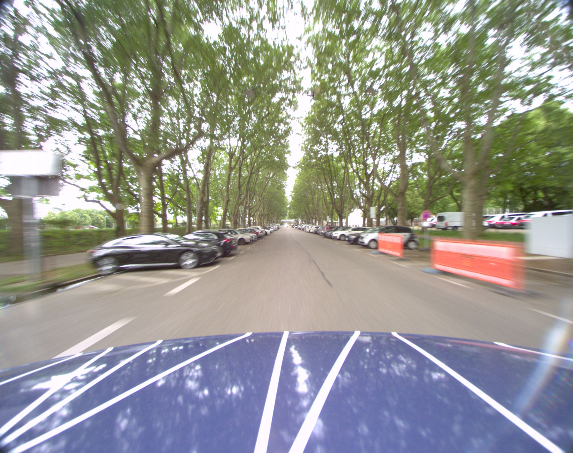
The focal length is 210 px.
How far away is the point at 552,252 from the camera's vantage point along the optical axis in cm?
927

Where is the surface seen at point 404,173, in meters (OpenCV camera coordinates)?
(10.35, -4.65, 18.45)

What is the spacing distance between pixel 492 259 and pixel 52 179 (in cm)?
1253

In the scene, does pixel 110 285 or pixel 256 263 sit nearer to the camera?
pixel 110 285

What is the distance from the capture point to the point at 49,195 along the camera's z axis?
7.04 meters

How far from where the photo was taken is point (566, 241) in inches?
347

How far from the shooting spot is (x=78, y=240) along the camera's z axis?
18.7m

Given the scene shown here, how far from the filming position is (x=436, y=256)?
6422mm

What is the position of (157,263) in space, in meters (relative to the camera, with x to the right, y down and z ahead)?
(-4.88, 1.39, 8.00)

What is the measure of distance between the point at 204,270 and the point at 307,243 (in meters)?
11.5

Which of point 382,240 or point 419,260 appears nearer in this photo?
point 419,260

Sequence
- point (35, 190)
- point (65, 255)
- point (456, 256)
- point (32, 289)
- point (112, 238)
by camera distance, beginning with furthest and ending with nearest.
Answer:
point (112, 238) > point (65, 255) > point (35, 190) > point (32, 289) > point (456, 256)

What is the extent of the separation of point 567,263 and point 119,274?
57.8ft

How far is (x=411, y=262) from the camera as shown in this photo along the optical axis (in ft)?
30.3

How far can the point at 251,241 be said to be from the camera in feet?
61.3

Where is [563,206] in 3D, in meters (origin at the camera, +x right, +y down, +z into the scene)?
(37.10, -2.64, 28.06)

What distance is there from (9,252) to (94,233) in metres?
11.5

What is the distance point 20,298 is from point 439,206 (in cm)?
7633

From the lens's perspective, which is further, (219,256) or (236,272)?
(219,256)

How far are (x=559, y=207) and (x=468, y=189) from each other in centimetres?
3313

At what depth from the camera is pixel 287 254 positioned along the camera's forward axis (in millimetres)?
11932

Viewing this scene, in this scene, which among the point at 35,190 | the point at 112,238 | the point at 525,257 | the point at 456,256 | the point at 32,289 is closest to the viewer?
the point at 456,256

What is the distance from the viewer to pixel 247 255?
1225cm
